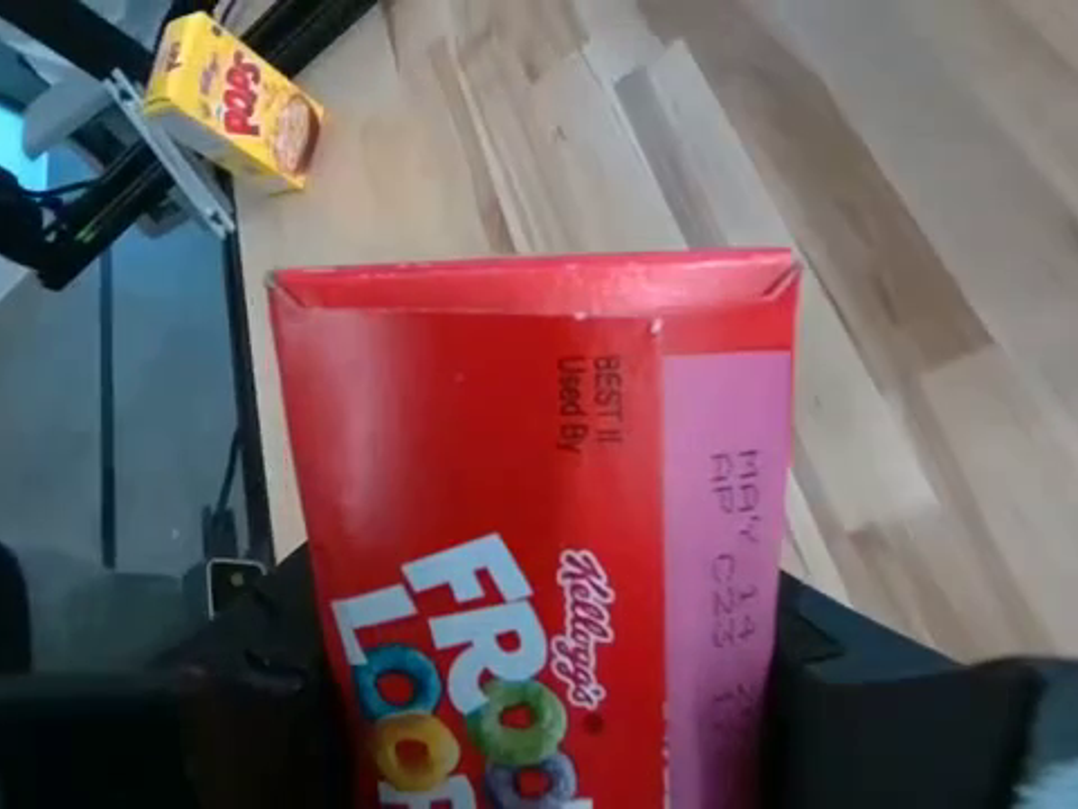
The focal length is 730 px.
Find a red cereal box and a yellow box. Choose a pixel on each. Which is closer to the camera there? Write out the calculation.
Red cereal box: pixel (537, 401), depth ~ 5.9 cm
Yellow box: pixel (230, 108), depth ~ 51.9 cm
Comparison: 5.9 < 51.9
Closer: red cereal box
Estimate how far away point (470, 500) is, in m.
0.06
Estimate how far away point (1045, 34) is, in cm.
30.0
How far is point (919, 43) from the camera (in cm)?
32.9
